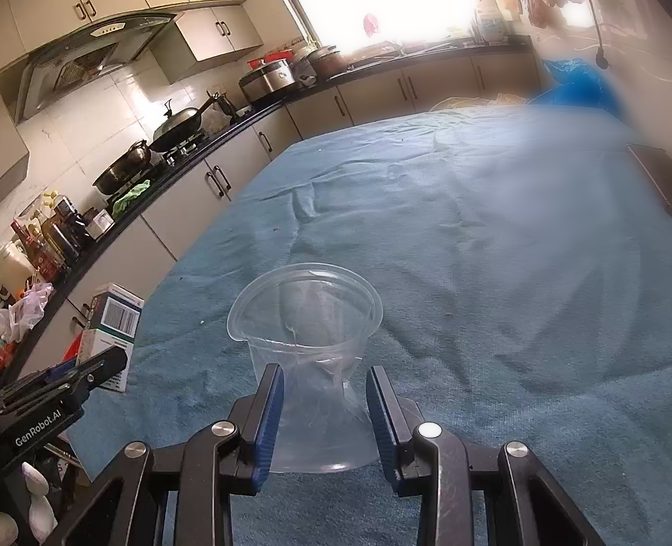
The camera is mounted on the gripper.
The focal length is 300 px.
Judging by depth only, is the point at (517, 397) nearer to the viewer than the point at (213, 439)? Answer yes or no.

No

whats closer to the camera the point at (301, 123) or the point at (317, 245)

The point at (317, 245)

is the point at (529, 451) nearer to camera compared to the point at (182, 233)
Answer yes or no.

Yes

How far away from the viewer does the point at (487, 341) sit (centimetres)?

14.7 cm

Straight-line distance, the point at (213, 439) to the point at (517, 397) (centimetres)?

13.4 cm

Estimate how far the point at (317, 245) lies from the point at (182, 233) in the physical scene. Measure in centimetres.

94.0 cm

